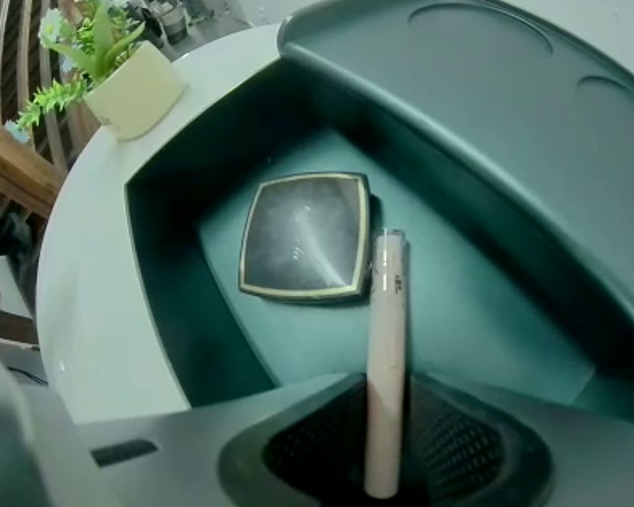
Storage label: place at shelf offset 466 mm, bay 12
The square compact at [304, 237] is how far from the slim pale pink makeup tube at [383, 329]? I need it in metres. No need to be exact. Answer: Approximately 0.06 metres.
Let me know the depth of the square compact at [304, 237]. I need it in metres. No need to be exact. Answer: Approximately 0.12 metres.
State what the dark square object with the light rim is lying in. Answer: A green box
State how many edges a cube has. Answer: 12
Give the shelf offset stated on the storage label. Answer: 466 mm
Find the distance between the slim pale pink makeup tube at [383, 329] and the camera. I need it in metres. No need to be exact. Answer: Approximately 0.11 metres.
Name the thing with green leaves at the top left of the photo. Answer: A potted plant
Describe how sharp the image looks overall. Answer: Soft and slightly blurry
